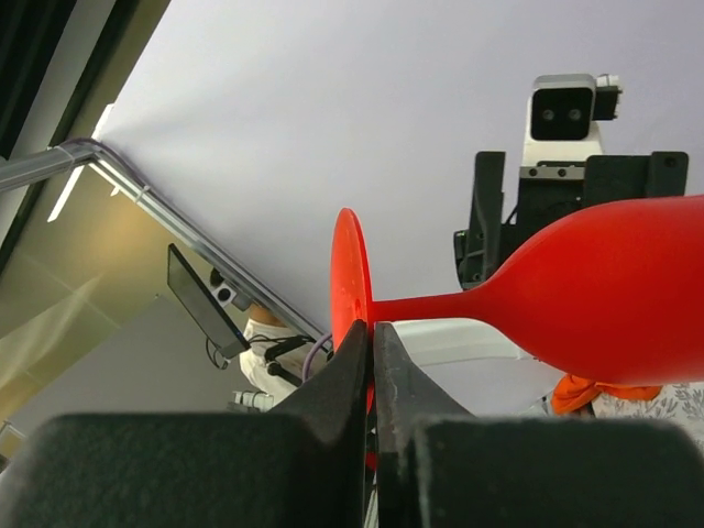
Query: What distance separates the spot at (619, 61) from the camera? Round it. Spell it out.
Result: Sixty-two centimetres.
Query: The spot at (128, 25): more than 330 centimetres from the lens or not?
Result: No.
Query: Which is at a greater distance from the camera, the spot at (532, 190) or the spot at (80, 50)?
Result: The spot at (80, 50).
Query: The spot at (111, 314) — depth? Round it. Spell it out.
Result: Three hundred twenty-nine centimetres.
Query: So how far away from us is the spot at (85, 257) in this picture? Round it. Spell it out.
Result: Three hundred sixteen centimetres.
